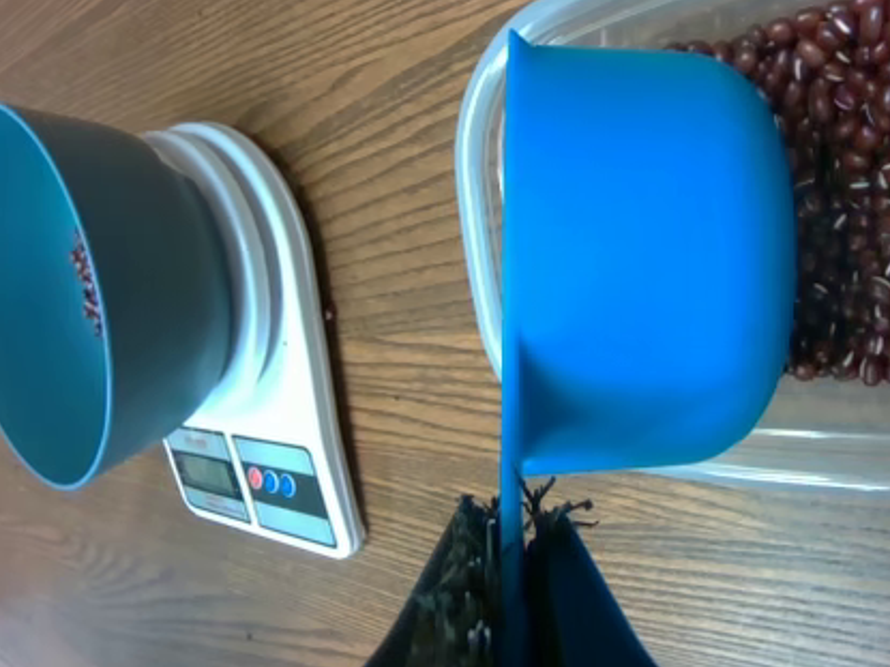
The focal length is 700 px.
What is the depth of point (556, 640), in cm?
6.0
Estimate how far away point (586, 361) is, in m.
0.107
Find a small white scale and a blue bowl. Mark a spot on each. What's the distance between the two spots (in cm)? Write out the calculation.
Small white scale: at (258, 453), depth ≈ 35.8 cm
Blue bowl: at (76, 414), depth ≈ 35.0 cm
Offset in the image plane ≈ 9.3 cm
Depth offset = 35.8 - 35.0 = 0.8 cm
Distance = sqrt(offset in the image plane^2 + depth offset^2) = sqrt(9.3^2 + 0.8^2) = 9.3 cm
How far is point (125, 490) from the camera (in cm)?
50.5
